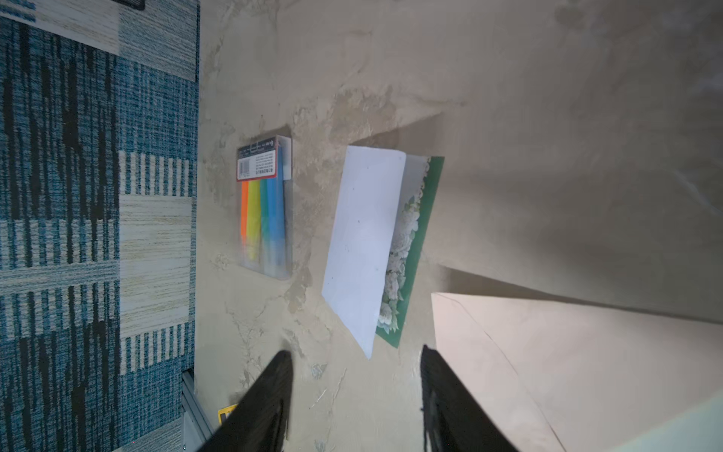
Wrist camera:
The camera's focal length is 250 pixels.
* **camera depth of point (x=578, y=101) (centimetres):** 11.4
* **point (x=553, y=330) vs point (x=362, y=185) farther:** point (x=362, y=185)
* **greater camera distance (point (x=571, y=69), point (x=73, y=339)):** point (x=73, y=339)
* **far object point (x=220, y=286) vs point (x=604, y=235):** point (x=220, y=286)
